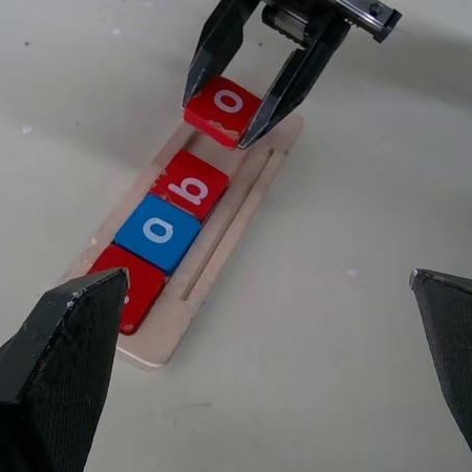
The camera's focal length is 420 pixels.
<question>What's the actual width across the blue block?</question>
<answer>3.1cm</answer>
